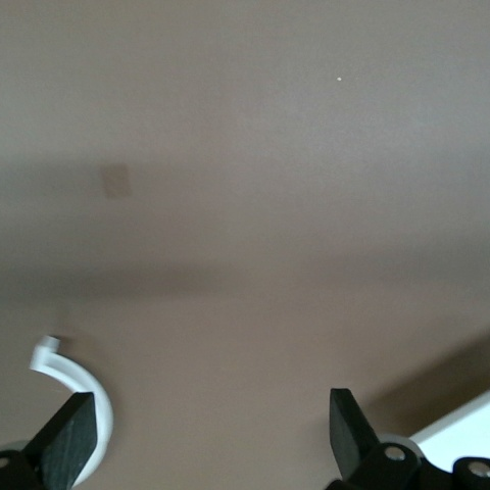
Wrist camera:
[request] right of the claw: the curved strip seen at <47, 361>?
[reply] nope
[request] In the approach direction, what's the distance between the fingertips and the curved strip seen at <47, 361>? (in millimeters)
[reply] 205
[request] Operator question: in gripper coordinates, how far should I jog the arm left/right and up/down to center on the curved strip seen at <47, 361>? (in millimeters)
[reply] left 174, down 63
